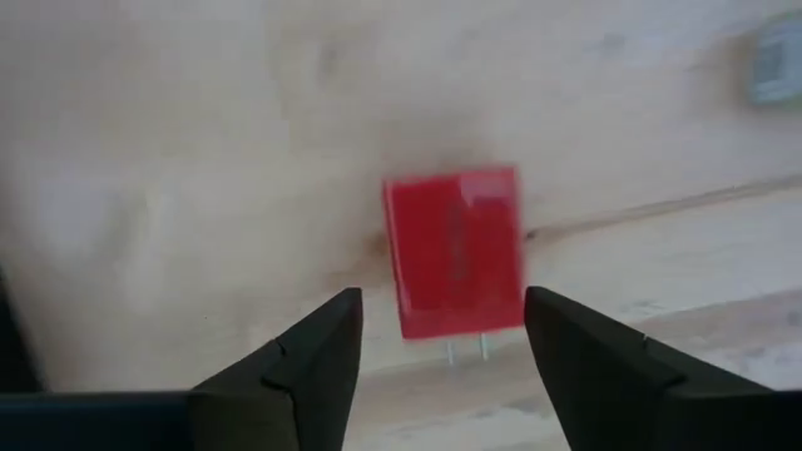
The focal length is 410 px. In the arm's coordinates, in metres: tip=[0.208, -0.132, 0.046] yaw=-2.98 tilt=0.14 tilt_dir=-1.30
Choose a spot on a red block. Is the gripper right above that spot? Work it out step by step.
Red block: pixel (449, 212)
Where the gripper would land: (436, 269)
Offset right in the image ≈ 0.004 m
Offset up in the image ≈ 0.019 m
Image right, in the arm's axes = (cos(yaw), sin(yaw)) = (cos(-2.98), sin(-2.98)) = (-0.987, -0.161)
Image up, in the arm's axes = (-sin(yaw), cos(yaw)) = (0.161, -0.987)
Move = offset right × image right + offset up × image up = 0.004 × (-0.987, -0.161) + 0.019 × (0.161, -0.987) = (-0.001, -0.019) m
Target = tip + move = (0.208, -0.132) + (-0.001, -0.019) = (0.207, -0.151) m
Distance to move = √((-0.001)² + (-0.019)²) = 0.019 m
Lined up (within 0.02 m)? 0.019 < 0.02, so yes
